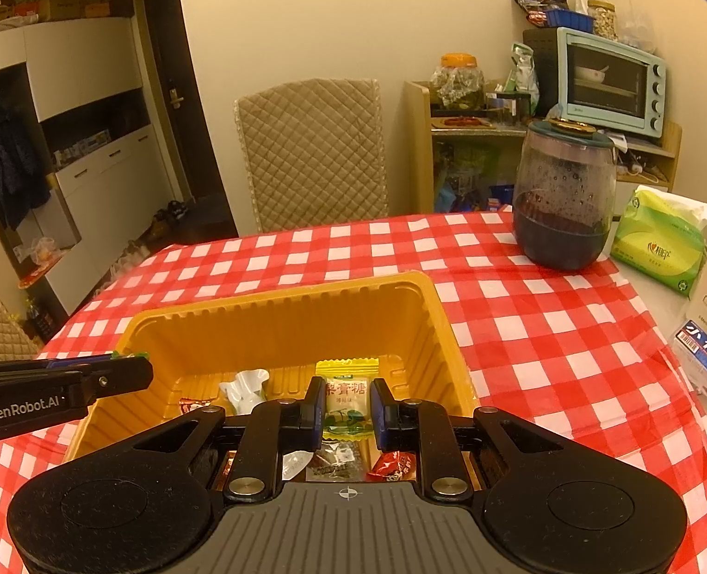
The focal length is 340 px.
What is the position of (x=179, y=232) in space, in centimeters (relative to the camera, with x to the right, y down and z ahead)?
(-138.6, -44.7, 249.0)

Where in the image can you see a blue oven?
[612,81]

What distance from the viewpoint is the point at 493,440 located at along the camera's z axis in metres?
0.071

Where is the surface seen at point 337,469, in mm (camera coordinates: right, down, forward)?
(-9, 114, 194)

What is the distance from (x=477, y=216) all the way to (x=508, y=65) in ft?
3.007

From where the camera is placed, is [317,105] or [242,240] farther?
[317,105]

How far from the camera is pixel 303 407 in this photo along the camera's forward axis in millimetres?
97

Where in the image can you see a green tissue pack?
(659,247)

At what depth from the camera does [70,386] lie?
0.093 m

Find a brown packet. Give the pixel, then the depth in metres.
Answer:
(335, 462), 0.198 metres

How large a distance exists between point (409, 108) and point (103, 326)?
100.6 cm

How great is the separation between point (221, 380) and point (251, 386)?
0.056 meters

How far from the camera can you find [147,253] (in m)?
2.221

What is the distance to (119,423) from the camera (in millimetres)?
212

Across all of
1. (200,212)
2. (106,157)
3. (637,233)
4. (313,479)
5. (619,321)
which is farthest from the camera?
(200,212)

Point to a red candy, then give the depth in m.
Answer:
(395, 465), 0.197 m

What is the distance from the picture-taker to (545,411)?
224mm

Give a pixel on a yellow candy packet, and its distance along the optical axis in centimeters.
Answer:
[347,395], 13.2 centimeters

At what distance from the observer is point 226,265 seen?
458 millimetres

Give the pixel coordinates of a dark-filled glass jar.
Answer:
[564,201]

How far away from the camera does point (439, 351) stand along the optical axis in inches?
8.43

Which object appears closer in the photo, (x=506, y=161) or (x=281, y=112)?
(x=281, y=112)

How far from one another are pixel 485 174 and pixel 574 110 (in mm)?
454
